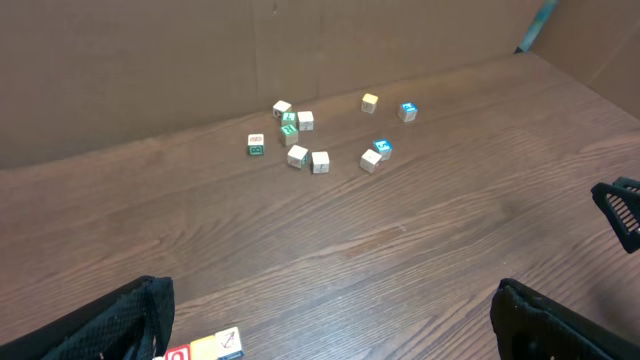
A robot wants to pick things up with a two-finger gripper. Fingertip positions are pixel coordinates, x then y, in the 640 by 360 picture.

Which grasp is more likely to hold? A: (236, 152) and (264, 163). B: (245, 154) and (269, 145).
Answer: B

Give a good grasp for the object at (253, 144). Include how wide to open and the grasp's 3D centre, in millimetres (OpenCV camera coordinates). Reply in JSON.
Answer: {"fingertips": [[245, 149], [269, 149]], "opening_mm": 50, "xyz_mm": [-129, -64, 657]}

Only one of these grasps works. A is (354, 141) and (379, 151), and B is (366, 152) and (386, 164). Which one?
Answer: B

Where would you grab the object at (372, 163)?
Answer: [[365, 147], [389, 165]]

